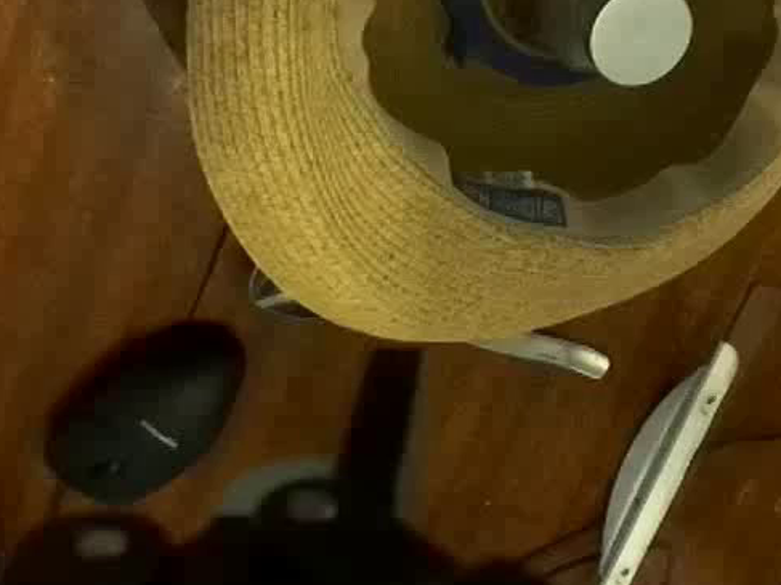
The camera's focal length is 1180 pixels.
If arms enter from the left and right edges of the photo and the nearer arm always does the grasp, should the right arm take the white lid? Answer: yes
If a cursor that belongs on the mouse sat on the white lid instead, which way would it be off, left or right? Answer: right
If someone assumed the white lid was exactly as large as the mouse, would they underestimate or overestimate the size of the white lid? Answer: overestimate
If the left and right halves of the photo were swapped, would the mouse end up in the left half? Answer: no
